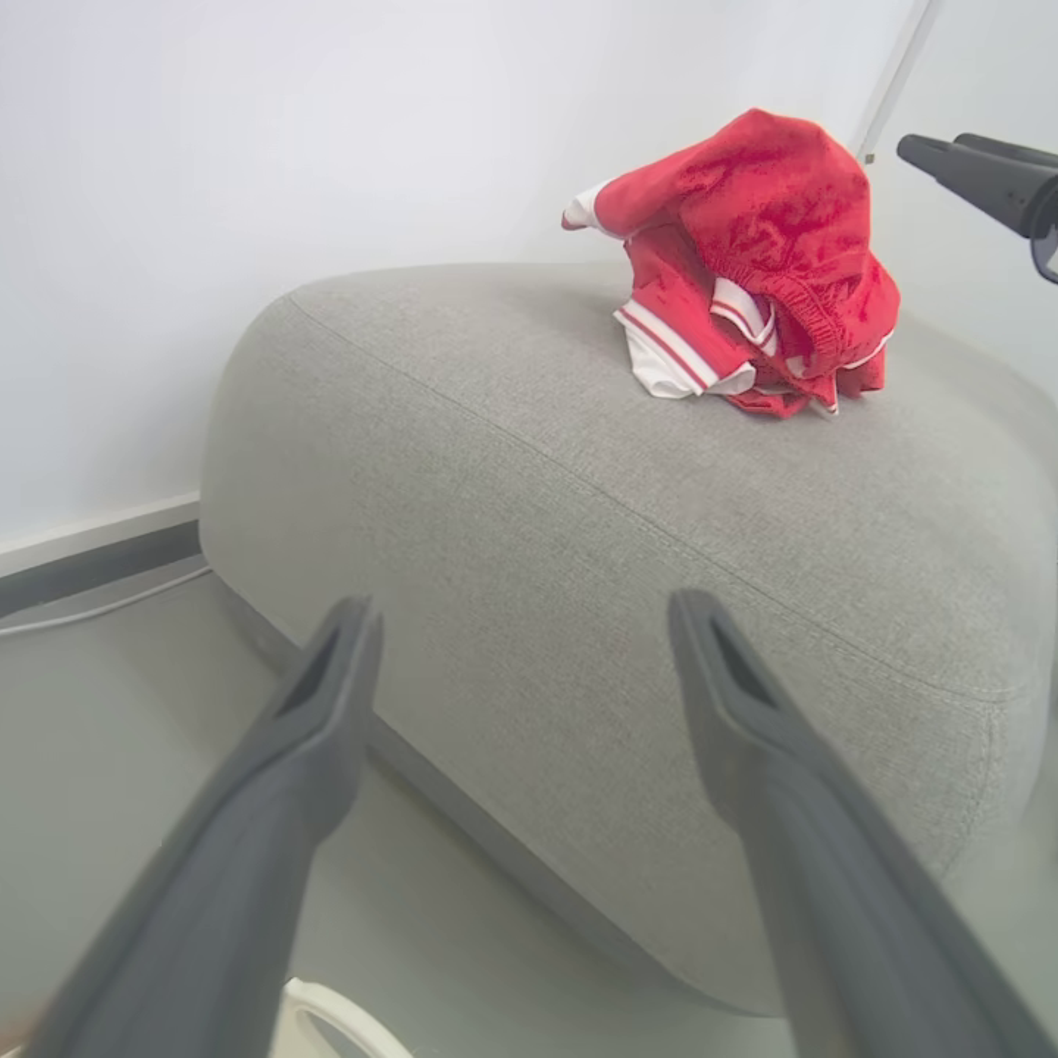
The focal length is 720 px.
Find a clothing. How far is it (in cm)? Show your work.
Location: (761, 252)
Edges: (689, 147), (812, 406)
Apparent span = sqrt((812 - 689)^2 + (406 - 147)^2) = 287 px
Physical span: about 17.5 cm
Depth = focal length * physical span / apparent span = 720 * 17.5 / 287 = 43.9 cm
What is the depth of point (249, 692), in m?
0.622
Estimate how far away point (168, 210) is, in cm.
53.5
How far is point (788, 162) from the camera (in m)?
0.405
